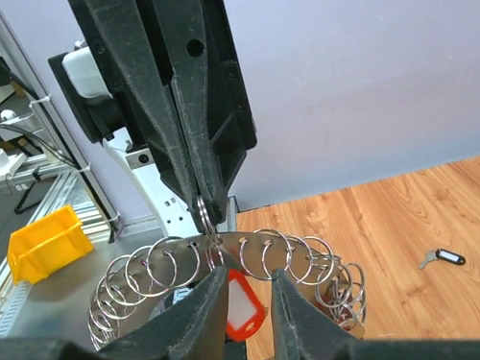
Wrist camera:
[request] Is the width of the yellow bin located at column 49, row 244 above 5.1 in? Answer yes or no.
[reply] Yes.
[request] From where this photo was taken, how far away is the yellow bin located at column 49, row 244?
[reply] 31.2 in.
